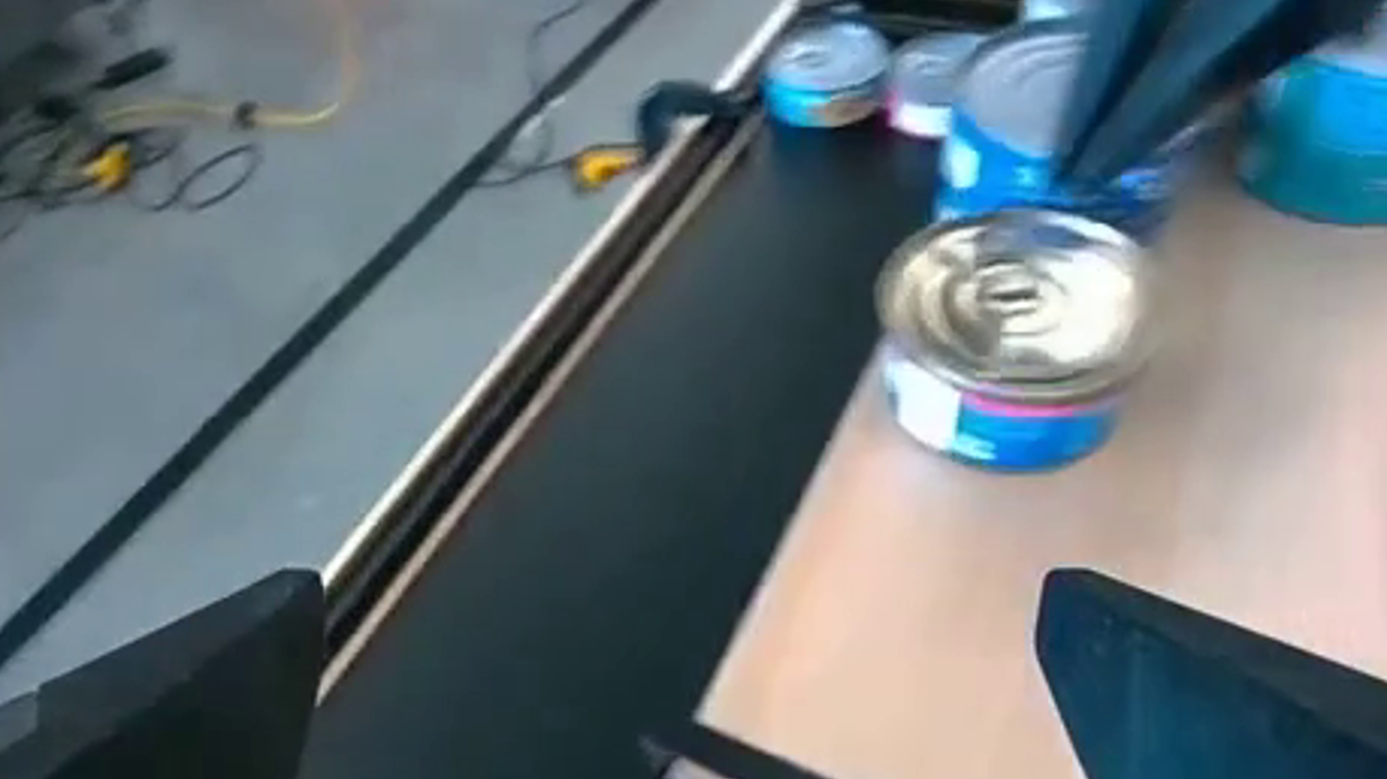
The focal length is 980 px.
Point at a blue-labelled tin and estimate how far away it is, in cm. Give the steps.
Position in the image: (826, 64)
Opposite edges: (766, 73), (883, 73)
Span in pixels = 883 - 766 = 117 px
Physical span ≈ 8.0 cm
Depth = focal length × physical span / span in pixels = 980 × 8.0 / 117 = 67.0 cm
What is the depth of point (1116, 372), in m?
0.290
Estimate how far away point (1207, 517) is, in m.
0.296
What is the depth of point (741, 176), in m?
0.670
